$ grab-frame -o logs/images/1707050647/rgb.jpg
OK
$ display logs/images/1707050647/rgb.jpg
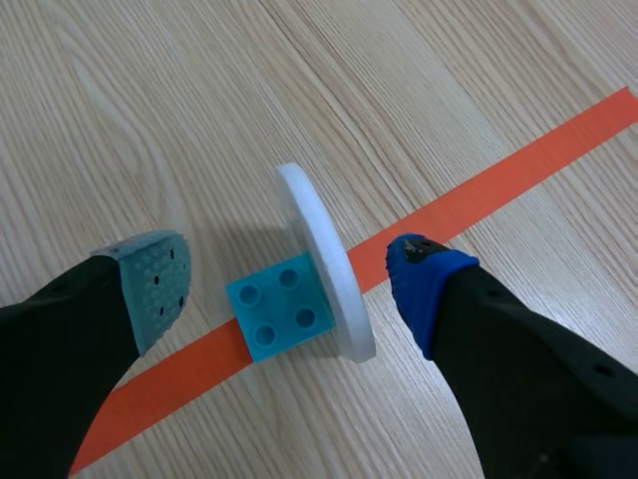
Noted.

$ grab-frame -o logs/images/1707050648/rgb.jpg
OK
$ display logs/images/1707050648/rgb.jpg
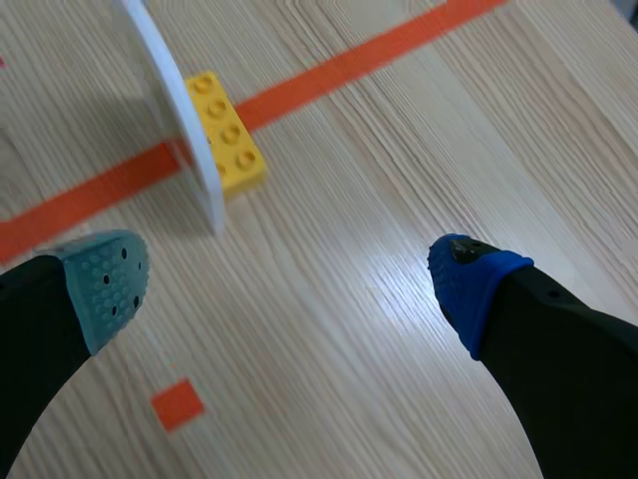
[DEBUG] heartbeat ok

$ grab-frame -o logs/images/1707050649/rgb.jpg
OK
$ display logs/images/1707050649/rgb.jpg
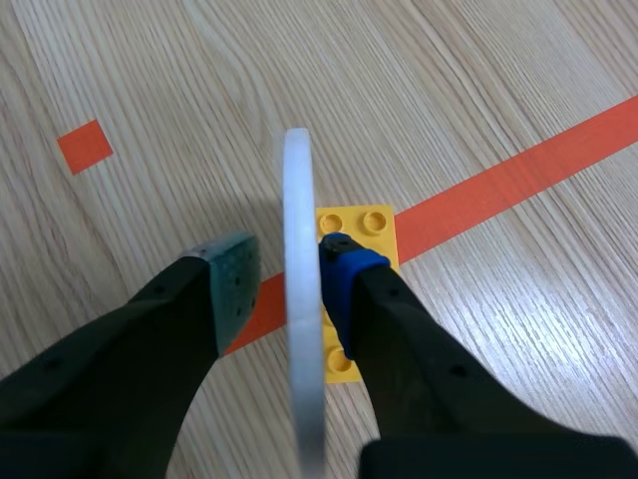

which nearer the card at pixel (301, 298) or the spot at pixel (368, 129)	card at pixel (301, 298)
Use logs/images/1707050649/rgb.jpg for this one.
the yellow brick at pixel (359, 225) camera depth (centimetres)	16.0
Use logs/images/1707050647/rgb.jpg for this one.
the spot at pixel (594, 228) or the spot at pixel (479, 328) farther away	spot at pixel (594, 228)
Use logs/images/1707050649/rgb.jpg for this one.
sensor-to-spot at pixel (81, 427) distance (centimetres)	6.2
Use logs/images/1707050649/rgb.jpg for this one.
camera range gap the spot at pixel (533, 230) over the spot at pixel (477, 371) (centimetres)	11.8
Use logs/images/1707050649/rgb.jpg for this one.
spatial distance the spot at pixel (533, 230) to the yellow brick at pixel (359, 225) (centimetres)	8.8
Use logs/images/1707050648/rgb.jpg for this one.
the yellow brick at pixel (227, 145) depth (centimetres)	20.2
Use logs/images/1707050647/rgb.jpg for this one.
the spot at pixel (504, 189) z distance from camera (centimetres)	20.9
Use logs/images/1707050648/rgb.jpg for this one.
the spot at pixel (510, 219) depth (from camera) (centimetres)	24.5
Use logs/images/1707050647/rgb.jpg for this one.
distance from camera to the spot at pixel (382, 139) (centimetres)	21.0
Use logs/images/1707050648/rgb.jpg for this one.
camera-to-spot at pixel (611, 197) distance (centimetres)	25.9
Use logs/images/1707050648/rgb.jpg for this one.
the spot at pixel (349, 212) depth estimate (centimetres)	23.1
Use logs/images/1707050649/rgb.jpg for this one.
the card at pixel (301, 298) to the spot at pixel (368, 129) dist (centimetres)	13.4
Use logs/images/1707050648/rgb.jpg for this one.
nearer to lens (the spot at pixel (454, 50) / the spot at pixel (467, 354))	spot at pixel (467, 354)
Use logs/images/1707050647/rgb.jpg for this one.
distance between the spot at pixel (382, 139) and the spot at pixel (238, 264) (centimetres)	10.0
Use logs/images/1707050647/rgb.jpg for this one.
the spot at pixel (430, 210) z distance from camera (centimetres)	20.1
